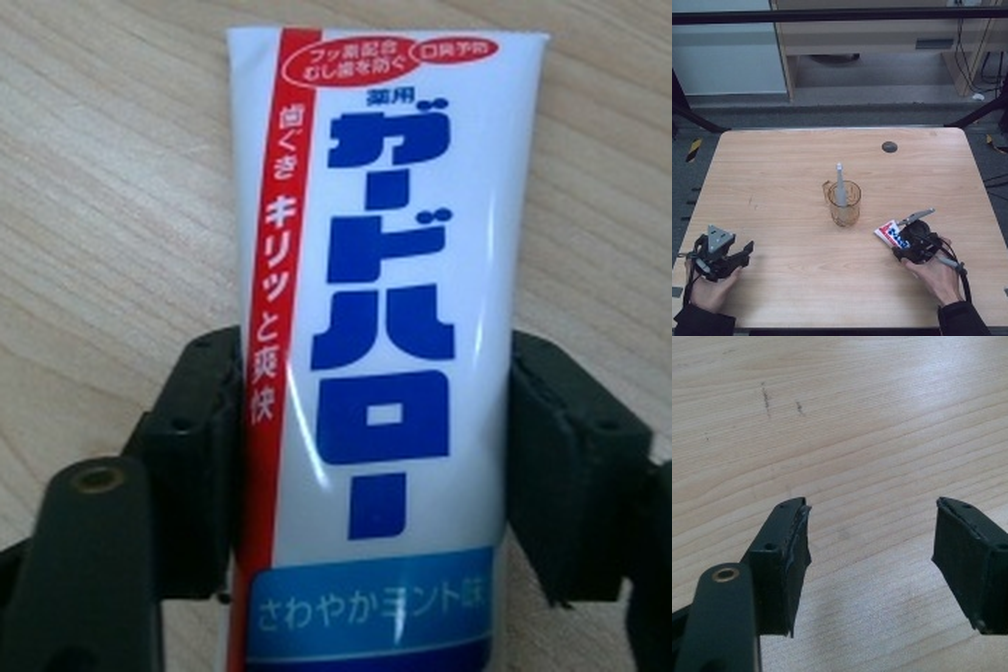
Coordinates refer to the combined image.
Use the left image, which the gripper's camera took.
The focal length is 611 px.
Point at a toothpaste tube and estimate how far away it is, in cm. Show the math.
Location: (379, 348)
Edges: (243, 348), (510, 351)
Apparent size = sqrt((510 - 243)^2 + (351 - 348)^2) = 267 px
Actual size: about 3.4 cm
Distance = focal length * actual size / apparent size = 611 * 3.4 / 267 = 7.8 cm
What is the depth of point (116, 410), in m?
0.114
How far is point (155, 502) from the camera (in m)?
0.066
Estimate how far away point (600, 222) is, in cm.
11.7
